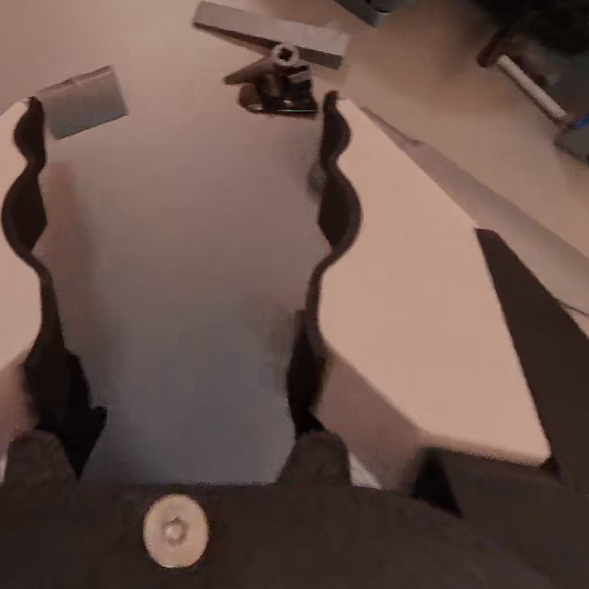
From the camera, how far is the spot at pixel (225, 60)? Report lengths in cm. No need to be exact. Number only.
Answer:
16
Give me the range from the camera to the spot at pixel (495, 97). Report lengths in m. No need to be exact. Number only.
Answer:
0.17
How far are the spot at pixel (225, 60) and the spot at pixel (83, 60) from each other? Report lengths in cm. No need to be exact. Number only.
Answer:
5
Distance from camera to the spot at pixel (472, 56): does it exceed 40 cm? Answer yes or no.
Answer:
No
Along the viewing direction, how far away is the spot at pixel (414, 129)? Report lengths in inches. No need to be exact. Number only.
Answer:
6
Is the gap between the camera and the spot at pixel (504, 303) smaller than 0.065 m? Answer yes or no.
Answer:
No
